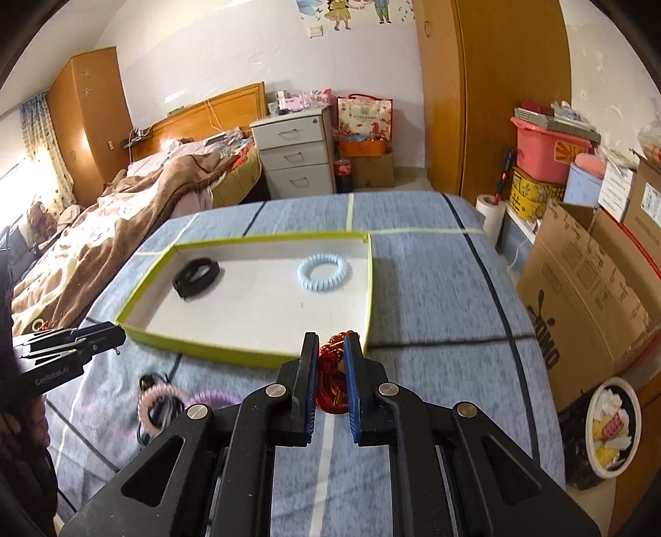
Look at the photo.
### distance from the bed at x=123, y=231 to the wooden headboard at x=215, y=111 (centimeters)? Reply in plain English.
It comes to 131.2 cm.

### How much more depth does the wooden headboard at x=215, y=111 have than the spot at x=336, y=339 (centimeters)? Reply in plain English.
About 127.3 cm.

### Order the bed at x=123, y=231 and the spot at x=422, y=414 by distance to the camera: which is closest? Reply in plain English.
I'd say the spot at x=422, y=414.

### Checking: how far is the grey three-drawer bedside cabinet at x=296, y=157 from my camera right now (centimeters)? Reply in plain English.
The grey three-drawer bedside cabinet at x=296, y=157 sits about 125.4 cm away.

